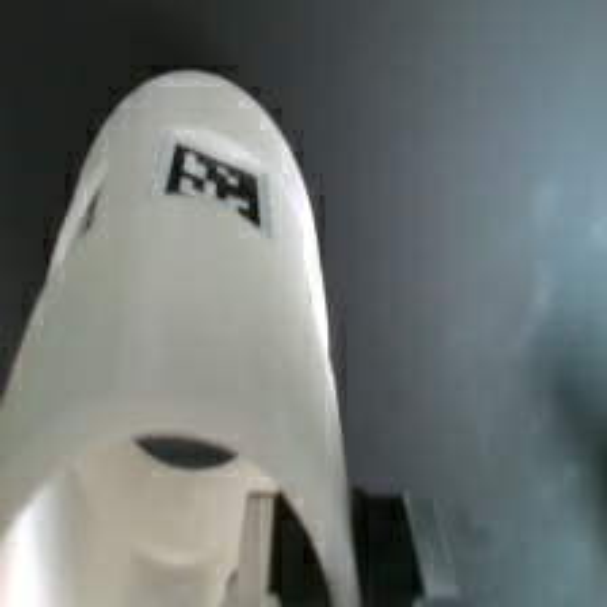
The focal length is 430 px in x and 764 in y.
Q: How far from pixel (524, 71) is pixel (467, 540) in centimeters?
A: approx. 12.8 centimeters
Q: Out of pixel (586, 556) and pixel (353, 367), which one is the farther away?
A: pixel (586, 556)
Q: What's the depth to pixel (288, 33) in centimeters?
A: approx. 16.2 centimeters
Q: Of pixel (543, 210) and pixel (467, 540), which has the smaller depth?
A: pixel (543, 210)
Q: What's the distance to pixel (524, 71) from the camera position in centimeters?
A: approx. 17.2 centimeters
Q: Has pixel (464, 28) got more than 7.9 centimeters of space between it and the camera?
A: yes
